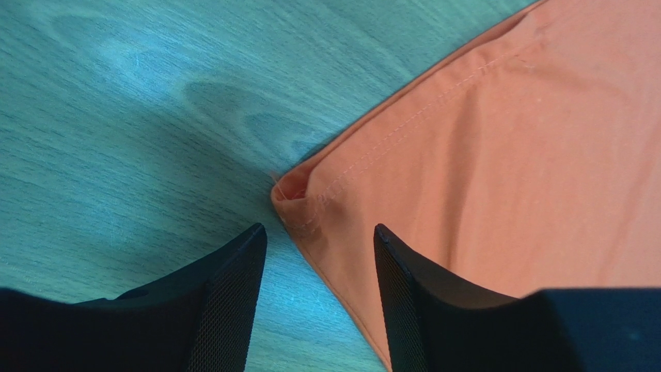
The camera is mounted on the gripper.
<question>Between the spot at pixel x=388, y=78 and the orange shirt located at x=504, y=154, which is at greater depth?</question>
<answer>the orange shirt located at x=504, y=154</answer>
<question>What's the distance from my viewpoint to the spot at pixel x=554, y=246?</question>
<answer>23.6 cm</answer>
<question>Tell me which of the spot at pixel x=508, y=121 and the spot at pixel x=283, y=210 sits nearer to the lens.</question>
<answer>the spot at pixel x=283, y=210</answer>
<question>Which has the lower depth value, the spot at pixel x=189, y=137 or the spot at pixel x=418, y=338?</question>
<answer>the spot at pixel x=418, y=338</answer>
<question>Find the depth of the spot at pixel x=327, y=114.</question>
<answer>15.8 cm</answer>
